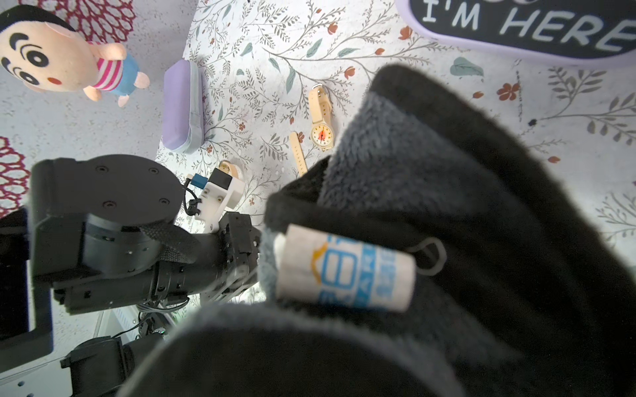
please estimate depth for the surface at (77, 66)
In this image, the depth of the surface at (77, 66) is roughly 36.7 centimetres.
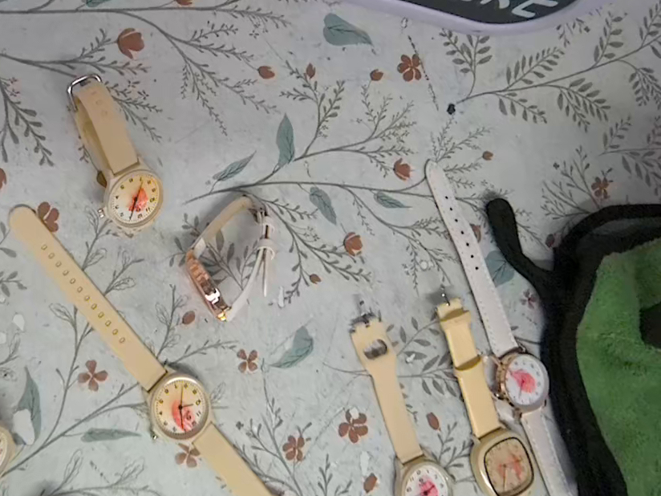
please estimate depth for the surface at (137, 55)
In this image, the depth of the surface at (137, 55) is roughly 27.8 centimetres.
